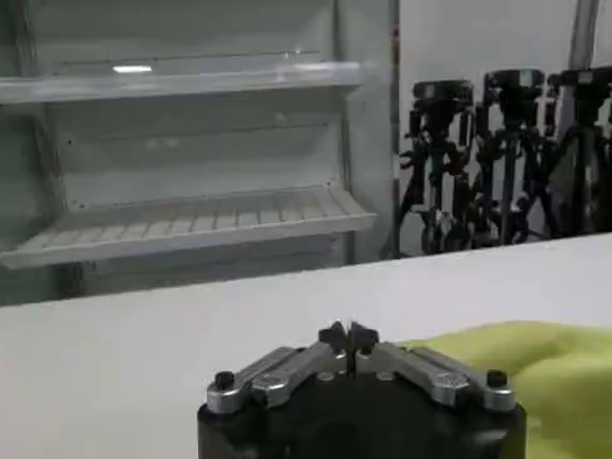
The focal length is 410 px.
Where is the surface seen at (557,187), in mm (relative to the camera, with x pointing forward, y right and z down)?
(1464, 923, -153)

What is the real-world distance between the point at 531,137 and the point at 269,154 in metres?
0.849

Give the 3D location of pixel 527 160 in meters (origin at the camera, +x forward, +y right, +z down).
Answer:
(1.377, 0.761, -0.237)

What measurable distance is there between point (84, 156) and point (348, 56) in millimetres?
855

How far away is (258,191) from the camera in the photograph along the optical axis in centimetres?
140.0

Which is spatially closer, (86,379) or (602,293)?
(86,379)

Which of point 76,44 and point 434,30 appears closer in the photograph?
point 76,44

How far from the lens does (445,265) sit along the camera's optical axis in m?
0.593

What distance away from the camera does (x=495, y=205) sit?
1291 mm

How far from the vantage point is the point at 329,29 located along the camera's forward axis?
1.319m

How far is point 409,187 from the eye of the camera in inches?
53.02

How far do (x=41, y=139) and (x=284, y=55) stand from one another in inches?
30.42

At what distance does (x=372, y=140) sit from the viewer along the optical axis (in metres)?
1.062

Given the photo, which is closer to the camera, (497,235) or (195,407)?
(195,407)

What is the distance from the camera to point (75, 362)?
16.84 inches

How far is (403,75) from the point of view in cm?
158.5

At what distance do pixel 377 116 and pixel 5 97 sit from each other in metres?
0.823

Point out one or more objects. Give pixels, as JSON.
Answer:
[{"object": "shirt", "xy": [596, 379]}]
